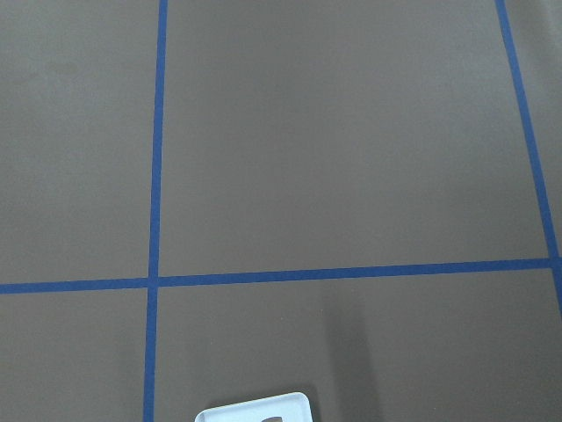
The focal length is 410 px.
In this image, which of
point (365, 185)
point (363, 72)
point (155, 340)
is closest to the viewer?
point (155, 340)

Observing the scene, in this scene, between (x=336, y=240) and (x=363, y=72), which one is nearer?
(x=336, y=240)

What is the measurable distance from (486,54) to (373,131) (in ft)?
0.53

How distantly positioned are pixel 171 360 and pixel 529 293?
13.80 inches

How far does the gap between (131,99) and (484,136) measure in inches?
15.36

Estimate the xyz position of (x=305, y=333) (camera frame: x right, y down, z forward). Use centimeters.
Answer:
(2.3, 11.5, 39.2)

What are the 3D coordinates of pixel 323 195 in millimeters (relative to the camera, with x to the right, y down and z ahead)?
(44, -18, 426)

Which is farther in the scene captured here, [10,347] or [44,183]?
[44,183]

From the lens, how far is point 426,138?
1.436 ft

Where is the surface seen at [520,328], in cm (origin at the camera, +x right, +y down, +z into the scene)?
(22.6, 10.9, 38.6)

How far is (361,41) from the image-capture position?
1.543 ft

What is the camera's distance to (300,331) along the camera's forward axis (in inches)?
15.46

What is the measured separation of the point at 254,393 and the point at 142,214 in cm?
21.0

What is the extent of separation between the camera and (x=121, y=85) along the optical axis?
1.534 ft

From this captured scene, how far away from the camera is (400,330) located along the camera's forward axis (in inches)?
15.34

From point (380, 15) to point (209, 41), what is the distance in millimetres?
203

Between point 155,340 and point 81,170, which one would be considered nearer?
point 155,340

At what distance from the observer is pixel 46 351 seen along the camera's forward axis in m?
0.40

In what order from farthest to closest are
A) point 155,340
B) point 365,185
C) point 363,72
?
point 363,72 → point 365,185 → point 155,340

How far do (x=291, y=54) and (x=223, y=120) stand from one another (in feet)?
0.37

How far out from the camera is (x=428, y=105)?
1.467 ft

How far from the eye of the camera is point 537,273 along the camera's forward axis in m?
0.40

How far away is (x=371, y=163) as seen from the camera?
17.04 inches
